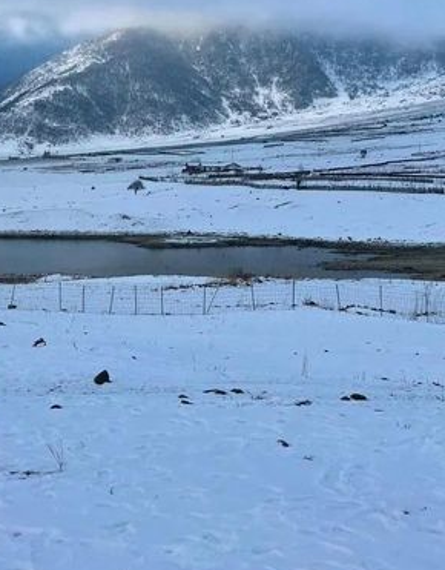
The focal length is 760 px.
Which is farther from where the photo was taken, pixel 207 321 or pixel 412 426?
pixel 207 321

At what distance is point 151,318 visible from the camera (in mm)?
27684

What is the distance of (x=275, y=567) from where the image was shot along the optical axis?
829cm

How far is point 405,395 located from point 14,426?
8.32 metres

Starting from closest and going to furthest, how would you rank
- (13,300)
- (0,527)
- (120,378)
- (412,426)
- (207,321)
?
(0,527) < (412,426) < (120,378) < (207,321) < (13,300)

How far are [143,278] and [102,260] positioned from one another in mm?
13316

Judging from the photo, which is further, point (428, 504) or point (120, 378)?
point (120, 378)

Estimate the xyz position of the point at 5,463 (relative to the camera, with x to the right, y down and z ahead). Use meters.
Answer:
(-3.05, 2.45, 11.40)

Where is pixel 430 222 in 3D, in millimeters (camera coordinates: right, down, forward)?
(17333, -5265, 62805)

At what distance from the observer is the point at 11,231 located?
221 ft

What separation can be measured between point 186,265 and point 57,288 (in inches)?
575

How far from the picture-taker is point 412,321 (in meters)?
27.4

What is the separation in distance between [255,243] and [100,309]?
28.3 m

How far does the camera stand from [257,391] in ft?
57.3

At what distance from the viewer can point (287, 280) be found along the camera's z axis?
133 feet

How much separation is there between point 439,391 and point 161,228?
50932mm

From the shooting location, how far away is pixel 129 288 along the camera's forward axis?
37.6m

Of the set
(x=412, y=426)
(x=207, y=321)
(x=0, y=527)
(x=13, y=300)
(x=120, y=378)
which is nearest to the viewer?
(x=0, y=527)

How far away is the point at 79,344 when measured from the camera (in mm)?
22200

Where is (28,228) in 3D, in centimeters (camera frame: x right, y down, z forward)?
(-1727, -520, 6862)

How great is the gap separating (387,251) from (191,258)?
1392cm

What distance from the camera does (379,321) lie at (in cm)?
2676
